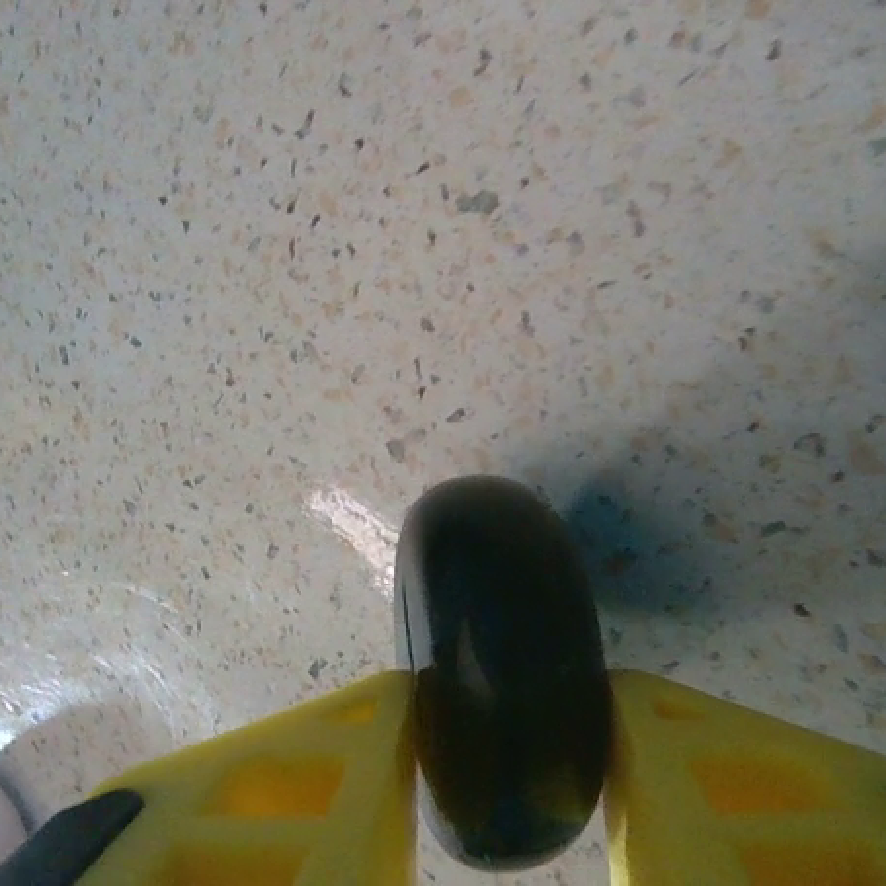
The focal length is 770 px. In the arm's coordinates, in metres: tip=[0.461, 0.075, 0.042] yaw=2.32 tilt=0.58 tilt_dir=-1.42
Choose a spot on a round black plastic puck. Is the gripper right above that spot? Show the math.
Round black plastic puck: at (502, 672)
Spot straight below the gripper: (511, 709)
Error right in the image: about 0.004 m
Error up in the image: about 0.010 m
Image right, in the arm's axes = (cos(yaw), sin(yaw)) = (cos(2.32), sin(2.32)) = (-0.681, 0.732)
Image up, in the arm's axes = (-sin(yaw), cos(yaw)) = (-0.732, -0.681)
Move = error right * image right + error up * image up = 0.004 * (-0.681, 0.732) + 0.010 * (-0.732, -0.681) = (-0.010, -0.004) m
Target = tip + move = (0.461, 0.075) + (-0.010, -0.004) = (0.451, 0.071) m
Distance to move = sqrt((-0.010)^2 + (-0.004)^2) = 0.011 m
Lined up (within 0.02 m)? 0.011 < 0.02, so yes
